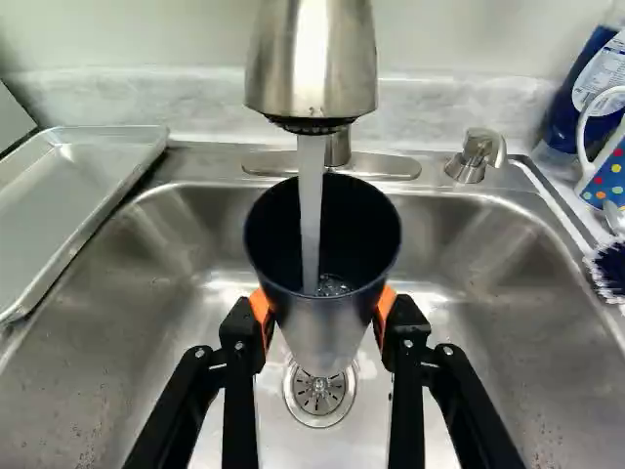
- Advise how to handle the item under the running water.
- Keep it upright and grip it firmly so it doesn't spill or slip.
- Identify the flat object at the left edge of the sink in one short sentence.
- It is a shallow metal tray.
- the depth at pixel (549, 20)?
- around 282 mm
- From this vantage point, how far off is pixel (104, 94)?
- around 354 mm
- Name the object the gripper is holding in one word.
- Cup
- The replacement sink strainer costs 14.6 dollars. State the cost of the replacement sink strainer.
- 14.6 dollars
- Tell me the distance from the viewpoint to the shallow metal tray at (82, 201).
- around 293 mm
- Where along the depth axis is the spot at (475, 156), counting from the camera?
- around 307 mm
